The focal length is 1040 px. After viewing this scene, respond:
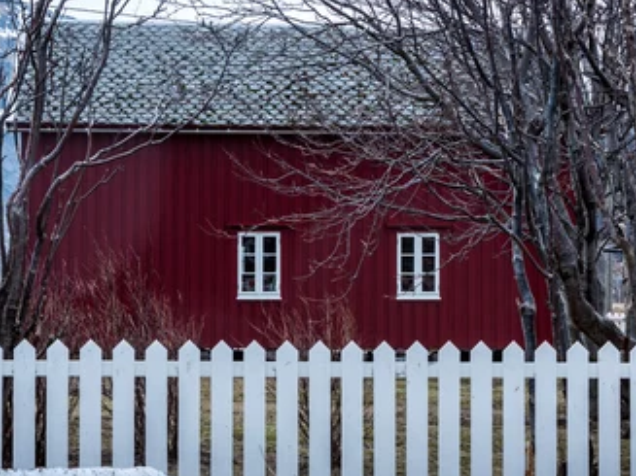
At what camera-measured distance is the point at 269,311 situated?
59.1 feet

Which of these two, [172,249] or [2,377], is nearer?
[2,377]

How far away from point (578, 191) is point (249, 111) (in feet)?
40.4

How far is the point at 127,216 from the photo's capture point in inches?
717

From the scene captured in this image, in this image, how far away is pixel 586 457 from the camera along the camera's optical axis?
681 cm

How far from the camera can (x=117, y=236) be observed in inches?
714

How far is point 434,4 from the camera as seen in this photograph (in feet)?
21.4

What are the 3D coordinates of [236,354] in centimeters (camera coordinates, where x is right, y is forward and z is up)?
(-139, 1771, -199)

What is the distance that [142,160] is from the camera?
18191 mm

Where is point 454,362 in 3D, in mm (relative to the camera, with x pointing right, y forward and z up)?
(873, 6640, -798)

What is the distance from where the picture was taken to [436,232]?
58.7 ft

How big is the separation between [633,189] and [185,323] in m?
12.3

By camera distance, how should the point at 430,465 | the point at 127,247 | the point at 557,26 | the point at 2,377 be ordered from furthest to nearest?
the point at 127,247, the point at 430,465, the point at 2,377, the point at 557,26

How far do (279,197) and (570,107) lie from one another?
1215cm

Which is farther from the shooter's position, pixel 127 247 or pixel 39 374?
pixel 127 247

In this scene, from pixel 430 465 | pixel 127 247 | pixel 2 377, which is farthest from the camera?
pixel 127 247

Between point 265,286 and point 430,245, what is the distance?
10.0 ft

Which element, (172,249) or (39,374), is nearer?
(39,374)

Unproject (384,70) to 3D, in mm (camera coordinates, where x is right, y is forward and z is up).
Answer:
(513, 8039, 1296)

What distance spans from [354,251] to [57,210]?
515 centimetres

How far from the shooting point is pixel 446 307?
18.2 m

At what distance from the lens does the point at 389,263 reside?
18357 mm

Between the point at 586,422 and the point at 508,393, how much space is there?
586mm
